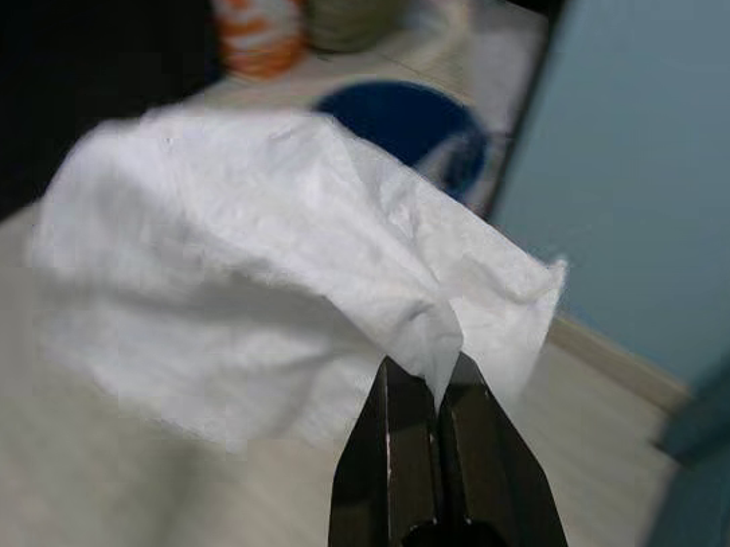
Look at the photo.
> What's the camera's distance to the crumpled white tissue seen at (269, 274)? A rough figure will do.
11 centimetres.
> Estimate the camera's range to pixel (374, 274). A rough figure will do.
10 centimetres.
> Please determine whether pixel (703, 299) is closer to the camera than pixel (340, 262).
No.
> What's the z-distance of pixel (693, 430) from the camera? A rough figure will do.
86 centimetres.
> Estimate the distance from the camera to pixel (356, 285). A rough figure will do.
10 centimetres.
> What's the range from the camera to pixel (530, 286)? A rough figure will do.
13 centimetres.
> What depth does the camera see pixel (371, 191) at? A rough figure will do.
13 centimetres.
